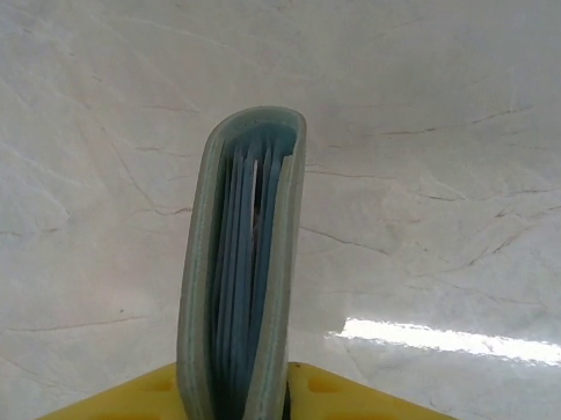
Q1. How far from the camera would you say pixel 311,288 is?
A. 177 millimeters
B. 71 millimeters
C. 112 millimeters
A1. A

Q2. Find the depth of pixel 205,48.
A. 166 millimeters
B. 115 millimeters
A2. A

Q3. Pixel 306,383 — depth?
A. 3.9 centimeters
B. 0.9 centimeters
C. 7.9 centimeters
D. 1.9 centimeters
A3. C

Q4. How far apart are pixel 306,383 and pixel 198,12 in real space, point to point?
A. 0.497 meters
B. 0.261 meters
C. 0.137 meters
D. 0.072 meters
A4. C

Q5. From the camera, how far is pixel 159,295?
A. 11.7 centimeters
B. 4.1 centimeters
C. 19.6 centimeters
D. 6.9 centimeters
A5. C

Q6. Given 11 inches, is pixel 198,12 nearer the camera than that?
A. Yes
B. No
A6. A

